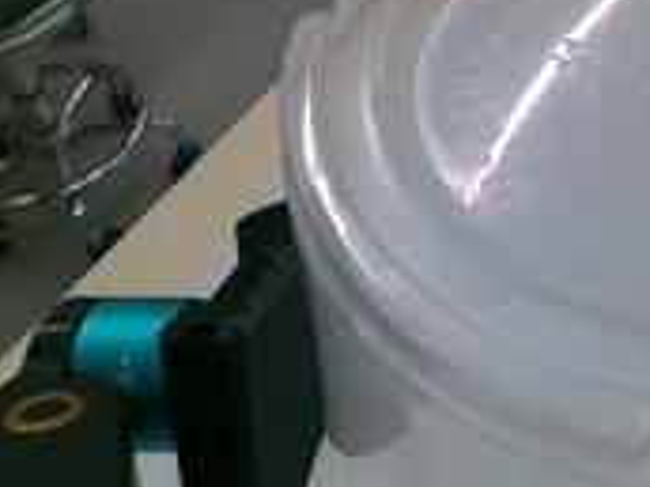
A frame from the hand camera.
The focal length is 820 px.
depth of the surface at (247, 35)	1.660 metres
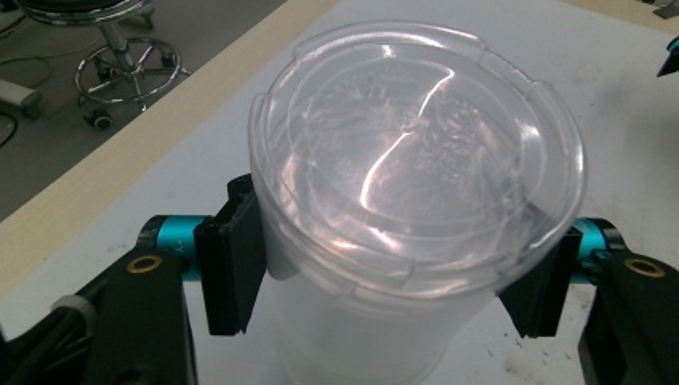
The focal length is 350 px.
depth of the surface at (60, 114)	1.158 metres
